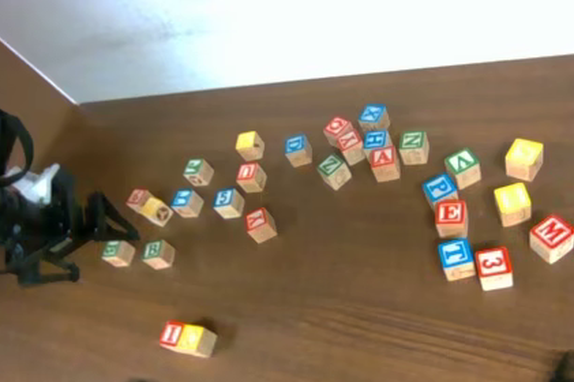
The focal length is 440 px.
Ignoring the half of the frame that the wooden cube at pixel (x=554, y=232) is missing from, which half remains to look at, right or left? right
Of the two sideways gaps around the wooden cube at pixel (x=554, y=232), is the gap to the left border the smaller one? no
